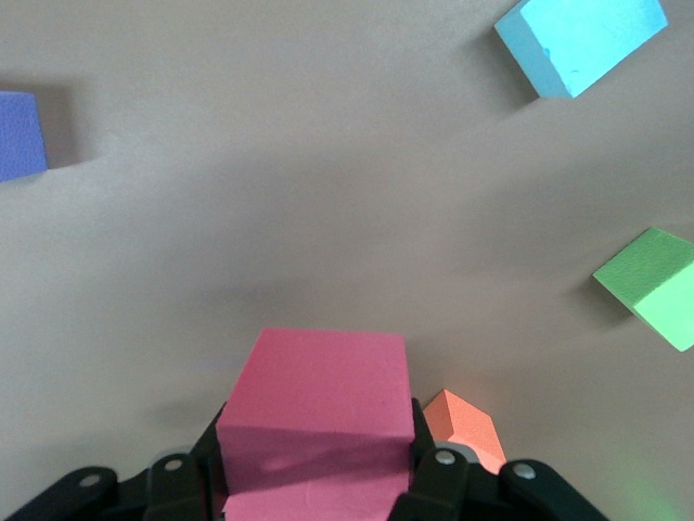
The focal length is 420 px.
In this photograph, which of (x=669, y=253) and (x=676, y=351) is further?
(x=676, y=351)

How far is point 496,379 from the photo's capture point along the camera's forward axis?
0.398m

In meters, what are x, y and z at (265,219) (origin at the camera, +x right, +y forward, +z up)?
(-0.070, 0.348, 0.035)

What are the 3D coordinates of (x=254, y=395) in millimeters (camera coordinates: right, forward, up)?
(-29, 127, -41)

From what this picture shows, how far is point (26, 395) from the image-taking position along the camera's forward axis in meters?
0.433

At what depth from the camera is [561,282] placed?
357mm

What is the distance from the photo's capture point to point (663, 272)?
29.8 cm

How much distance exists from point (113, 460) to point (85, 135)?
353mm

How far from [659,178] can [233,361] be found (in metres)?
0.394

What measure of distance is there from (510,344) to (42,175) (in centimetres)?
42.7

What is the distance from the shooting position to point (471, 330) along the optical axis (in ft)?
1.243

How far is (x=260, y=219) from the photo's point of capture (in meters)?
0.348

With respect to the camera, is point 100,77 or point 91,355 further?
point 91,355

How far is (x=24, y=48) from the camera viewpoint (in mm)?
307

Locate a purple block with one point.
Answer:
(22, 136)

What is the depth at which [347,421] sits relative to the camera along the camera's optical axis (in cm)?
11.8

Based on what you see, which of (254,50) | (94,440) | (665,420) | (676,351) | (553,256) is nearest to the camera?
(254,50)

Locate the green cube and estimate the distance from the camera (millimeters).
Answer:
[654, 289], 295 millimeters

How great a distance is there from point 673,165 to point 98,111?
0.443 meters
